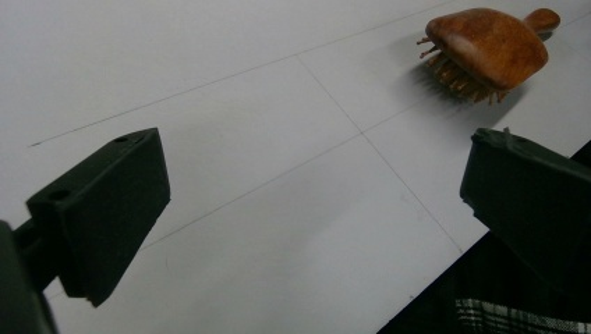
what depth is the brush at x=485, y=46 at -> 0.221 meters
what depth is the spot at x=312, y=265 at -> 0.177 meters
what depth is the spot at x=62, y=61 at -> 0.217 meters
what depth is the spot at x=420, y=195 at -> 0.213 meters
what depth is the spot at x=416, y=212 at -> 0.206 meters
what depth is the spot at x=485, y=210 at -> 0.083 meters
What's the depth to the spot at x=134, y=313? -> 0.150 meters
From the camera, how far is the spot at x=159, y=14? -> 0.258 meters
